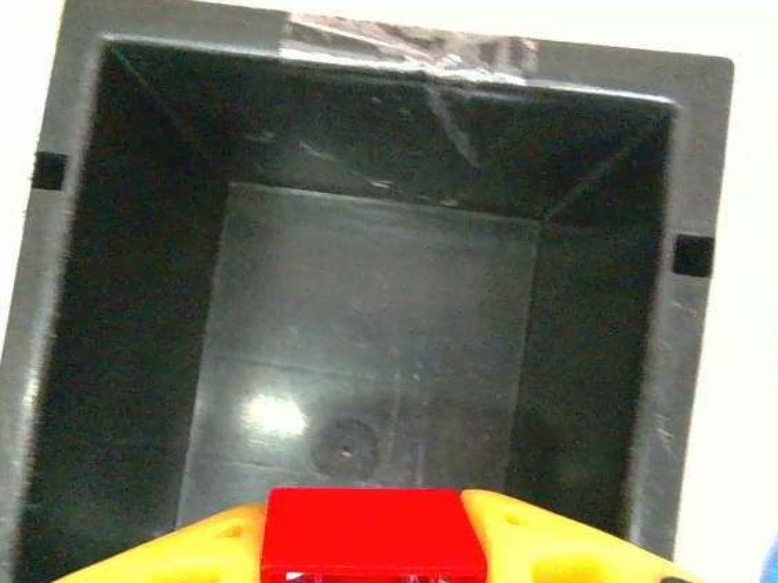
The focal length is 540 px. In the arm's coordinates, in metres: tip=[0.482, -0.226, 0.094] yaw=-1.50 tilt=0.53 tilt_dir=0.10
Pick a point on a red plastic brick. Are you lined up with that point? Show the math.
Red plastic brick: at (373, 572)
Going straight down, the gripper lands at: (368, 525)
Offset right in the picture ≈ 0.001 m
Offset up in the picture ≈ 0.001 m
Picture right, in the arm's axes = (cos(yaw), sin(yaw)) = (cos(-1.50), sin(-1.50)) = (0.071, -0.997)
Picture up, in the arm's axes = (-sin(yaw), cos(yaw)) = (0.997, 0.071)
Move = offset right * picture right + offset up * picture up = 0.001 * (0.071, -0.997) + 0.001 * (0.997, 0.071) = (0.001, -0.001) m
Target = tip + move = (0.482, -0.226) + (0.001, -0.001) = (0.483, -0.227) m
Distance to move = sqrt(0.001^2 + (-0.001)^2) = 0.001 m
Lined up (within 0.02 m)? 0.001 < 0.02, so yes
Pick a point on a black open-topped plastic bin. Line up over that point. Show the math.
Black open-topped plastic bin: at (323, 266)
Going straight down, the gripper lands at: (368, 525)
Offset right in the picture ≈ -0.014 m
Offset up in the picture ≈ 0.060 m
Picture right, in the arm's axes = (cos(yaw), sin(yaw)) = (cos(-1.50), sin(-1.50)) = (0.071, -0.997)
Picture up, in the arm's axes = (-sin(yaw), cos(yaw)) = (0.997, 0.071)
Move = offset right * picture right + offset up * picture up = -0.014 * (0.071, -0.997) + 0.060 * (0.997, 0.071) = (0.059, 0.018) m
Target = tip + move = (0.482, -0.226) + (0.059, 0.018) = (0.541, -0.208) m
Distance to move = sqrt(0.059^2 + 0.018^2) = 0.062 m
Lined up already (within 0.02 m)? 0.062 >= 0.02, so no
